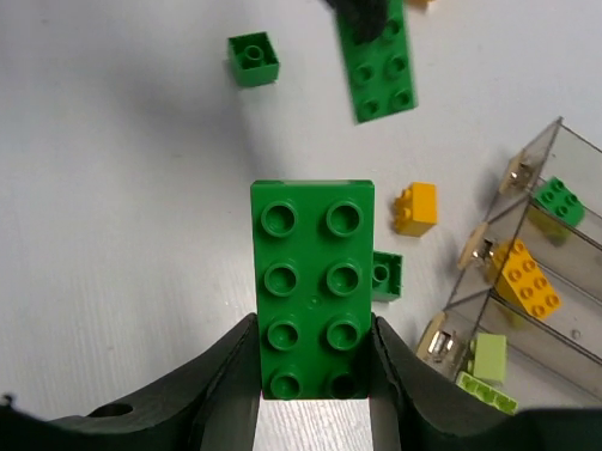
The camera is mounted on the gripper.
Direction check: does moving the orange brick at (526, 280) to the long dark green two-by-four brick at (312, 286) mean going left or right in the image?
Left
Work out the camera-relative left/right, up/down and forward/back move that takes the small dark green brick at (253, 59) to the spot where the orange brick at (526, 280) is. Give it in centimeters.
Right 21.1 centimeters, down 17.0 centimeters and forward 0.3 centimeters
Is the width of the small dark green brick at (253, 59) greater than 6 centimeters? Return a boolean.
False
Against the small dark green brick at (253, 59), is the long dark green two-by-four brick at (312, 286) down or up in the picture?
Down
Which way, closer to the camera or farther from it, must the orange brick at (526, 280) be carried to arrive at the long dark green two-by-four brick at (312, 286)?
Closer
